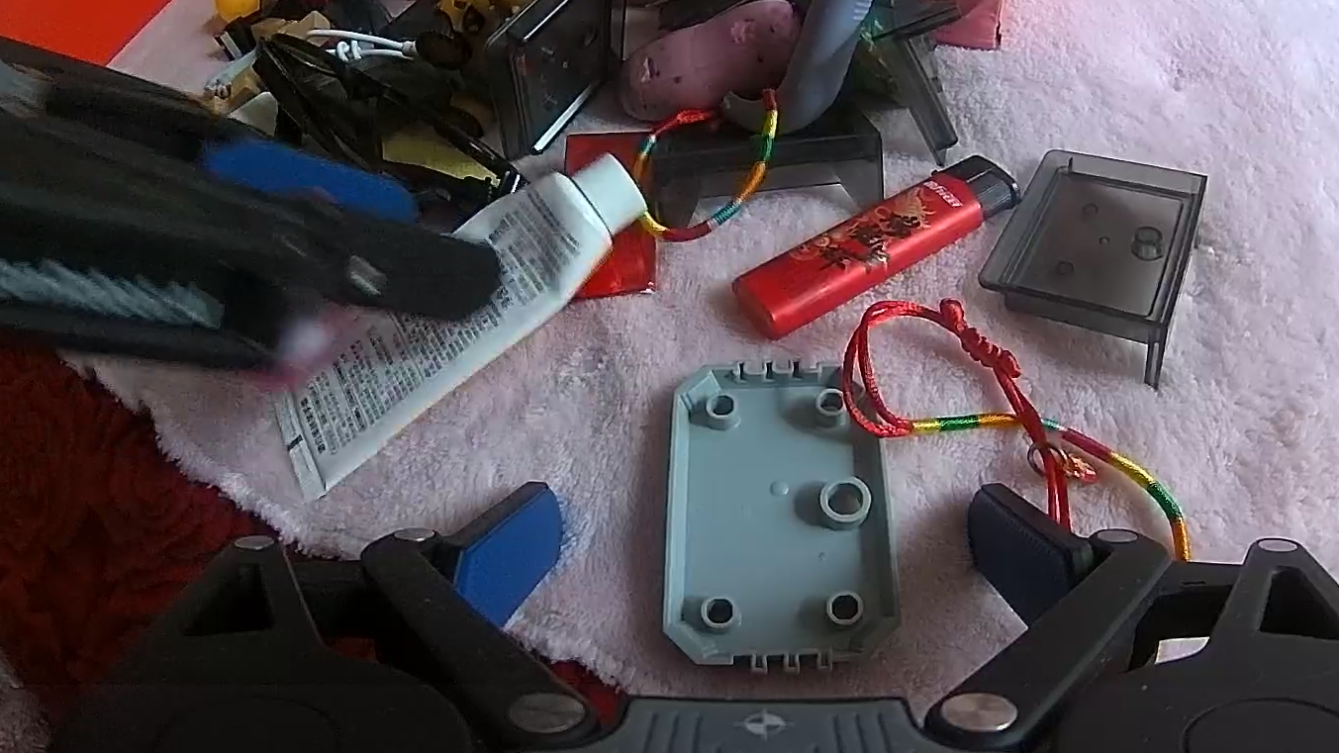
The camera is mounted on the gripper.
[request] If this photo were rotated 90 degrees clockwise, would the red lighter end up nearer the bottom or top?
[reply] Bottom
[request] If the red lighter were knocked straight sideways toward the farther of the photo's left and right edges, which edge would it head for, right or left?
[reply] Left
